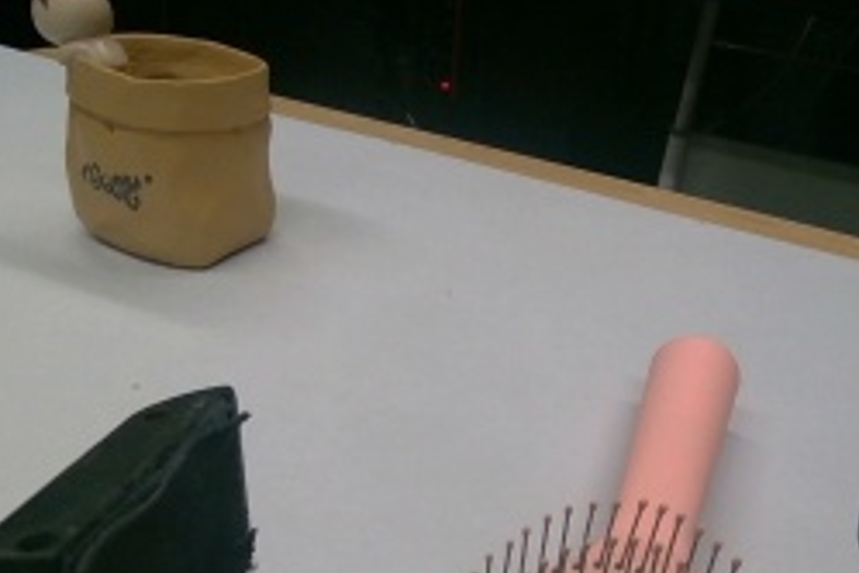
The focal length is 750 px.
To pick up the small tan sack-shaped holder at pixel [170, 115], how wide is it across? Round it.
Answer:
8 centimeters
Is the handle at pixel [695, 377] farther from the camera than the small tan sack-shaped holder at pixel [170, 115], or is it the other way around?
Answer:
the small tan sack-shaped holder
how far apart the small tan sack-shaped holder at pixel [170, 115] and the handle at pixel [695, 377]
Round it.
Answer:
21 centimeters
